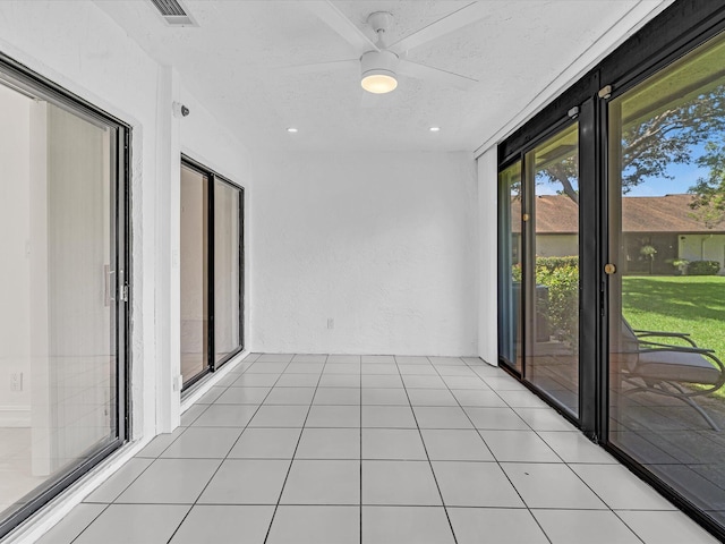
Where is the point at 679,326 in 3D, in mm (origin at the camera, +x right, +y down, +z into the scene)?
(1628, 283, 2082)

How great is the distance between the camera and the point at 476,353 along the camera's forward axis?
5.11m

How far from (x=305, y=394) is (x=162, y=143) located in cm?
234

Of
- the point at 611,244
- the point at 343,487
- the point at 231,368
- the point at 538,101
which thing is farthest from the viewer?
the point at 231,368

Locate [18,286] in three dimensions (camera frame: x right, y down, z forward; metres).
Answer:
(-1.52, 0.06, 1.79)

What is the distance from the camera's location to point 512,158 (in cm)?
420

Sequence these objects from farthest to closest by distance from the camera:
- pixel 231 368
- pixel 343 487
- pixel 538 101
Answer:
1. pixel 231 368
2. pixel 538 101
3. pixel 343 487

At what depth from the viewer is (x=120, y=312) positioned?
252 cm

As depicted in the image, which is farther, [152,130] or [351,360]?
[351,360]

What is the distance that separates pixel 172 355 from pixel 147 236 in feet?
2.78

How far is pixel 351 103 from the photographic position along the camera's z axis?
353 centimetres

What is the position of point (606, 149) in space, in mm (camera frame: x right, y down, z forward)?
(1569, -790, 2602)

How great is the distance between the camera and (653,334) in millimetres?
2264

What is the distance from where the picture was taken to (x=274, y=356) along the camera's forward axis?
505 centimetres

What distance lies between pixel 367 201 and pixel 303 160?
975 millimetres

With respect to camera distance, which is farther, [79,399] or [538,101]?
[538,101]

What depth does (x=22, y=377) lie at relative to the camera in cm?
180

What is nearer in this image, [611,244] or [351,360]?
[611,244]

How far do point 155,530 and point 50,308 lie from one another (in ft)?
3.82

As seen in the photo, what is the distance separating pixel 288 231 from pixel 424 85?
2623 mm

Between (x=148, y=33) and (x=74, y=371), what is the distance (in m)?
1.98

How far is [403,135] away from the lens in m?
4.38

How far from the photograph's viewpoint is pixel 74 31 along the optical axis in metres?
1.99
